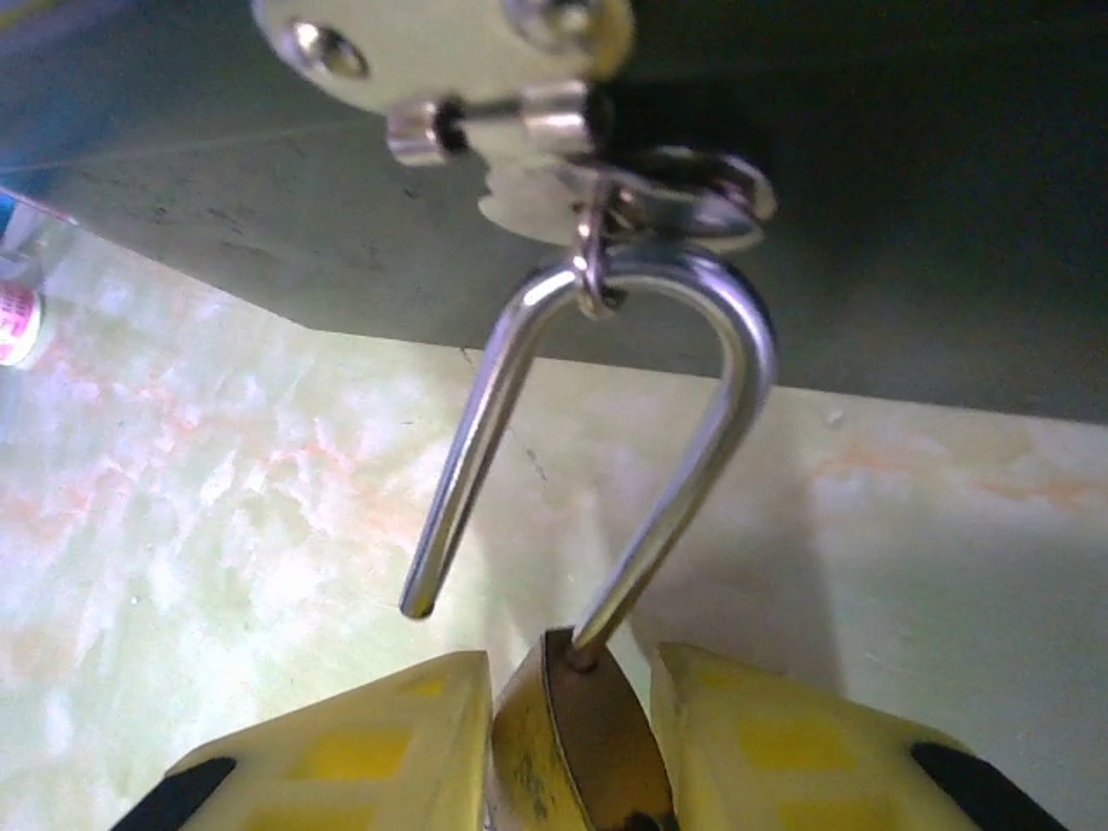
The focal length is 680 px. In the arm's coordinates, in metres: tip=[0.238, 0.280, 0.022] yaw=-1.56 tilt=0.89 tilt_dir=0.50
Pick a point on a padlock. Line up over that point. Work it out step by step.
Padlock: pixel (572, 753)
Where the gripper would land: (571, 680)
Offset right in the image ≈ 0.009 m
Offset up in the image ≈ -0.007 m
Image right, in the arm's axes = (cos(yaw), sin(yaw)) = (cos(-1.56), sin(-1.56)) = (0.011, -1.000)
Image up, in the arm's axes = (-sin(yaw), cos(yaw)) = (1.000, 0.011)
Move = offset right * image right + offset up * image up = 0.009 * (0.011, -1.000) + (-0.007) * (1.000, 0.011) = (-0.007, -0.009) m
Target = tip + move = (0.238, 0.280) + (-0.007, -0.009) = (0.231, 0.271) m
Length of the move = sqrt((-0.007)^2 + (-0.009)^2) = 0.011 m
Lined up already (within 0.02 m)? 0.011 < 0.02, so yes
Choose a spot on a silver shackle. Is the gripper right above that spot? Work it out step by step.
Silver shackle: pixel (715, 444)
Where the gripper would land: (571, 680)
Offset right in the image ≈ 0.033 m
Offset up in the image ≈ 0.021 m
Image right, in the arm's axes = (cos(yaw), sin(yaw)) = (cos(-1.56), sin(-1.56)) = (0.011, -1.000)
Image up, in the arm's axes = (-sin(yaw), cos(yaw)) = (1.000, 0.011)
Move = offset right * image right + offset up * image up = 0.033 * (0.011, -1.000) + 0.021 * (1.000, 0.011) = (0.021, -0.033) m
Target = tip + move = (0.238, 0.280) + (0.021, -0.033) = (0.259, 0.247) m
Length of the move = sqrt(0.021^2 + (-0.033)^2) = 0.039 m
Lined up (within 0.02 m)? 0.039 >= 0.02, so no
